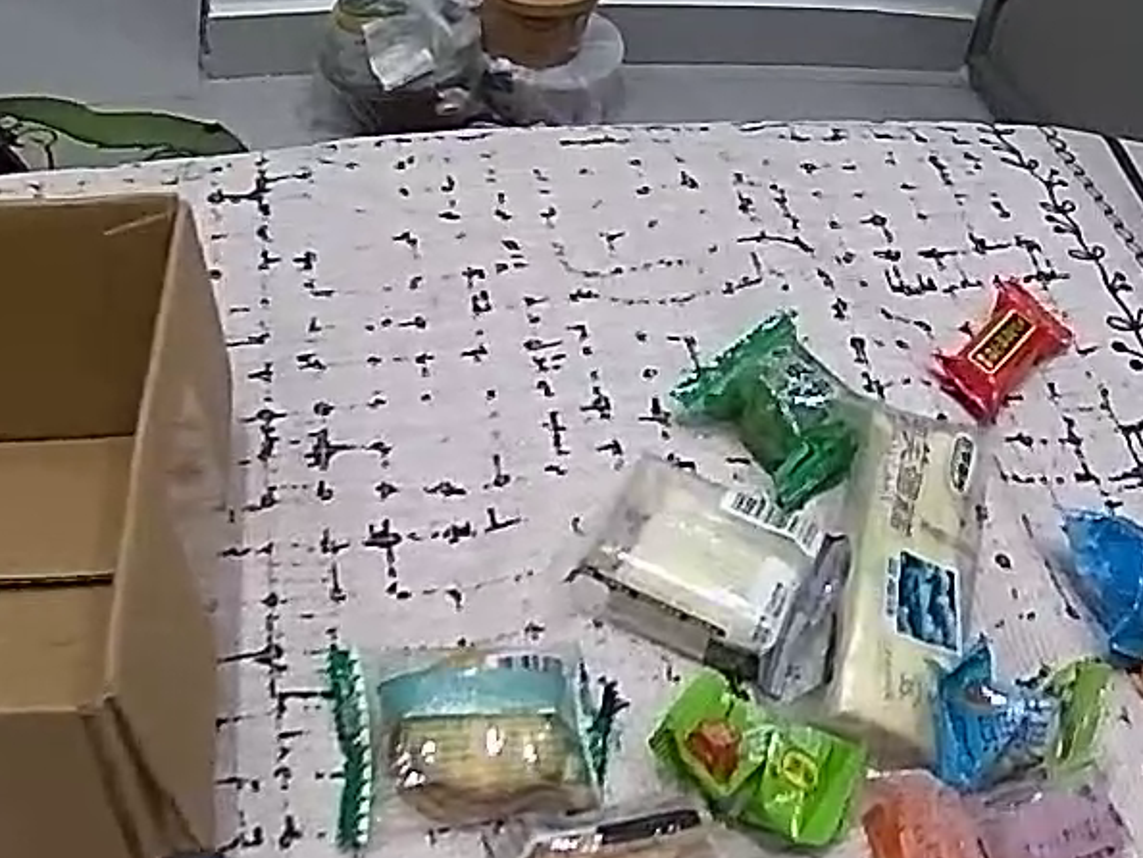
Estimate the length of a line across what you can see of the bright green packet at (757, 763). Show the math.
Physical size ~ 6.0 cm
Endpoints: (665, 717), (850, 811)
Apparent size = sqrt((850 - 665)**2 + (811 - 717)**2) = 208 px
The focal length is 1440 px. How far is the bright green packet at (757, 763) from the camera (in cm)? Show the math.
Distance = focal length * physical size / apparent size = 1440 * 6.0 / 208 = 41.5 cm
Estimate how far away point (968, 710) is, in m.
0.418
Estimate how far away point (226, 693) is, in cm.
41.0
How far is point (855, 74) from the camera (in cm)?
167.7
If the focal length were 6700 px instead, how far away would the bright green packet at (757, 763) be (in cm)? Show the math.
Distance = focal length * physical size / apparent size = 6700 * 6.0 / 208 = 193.3 cm
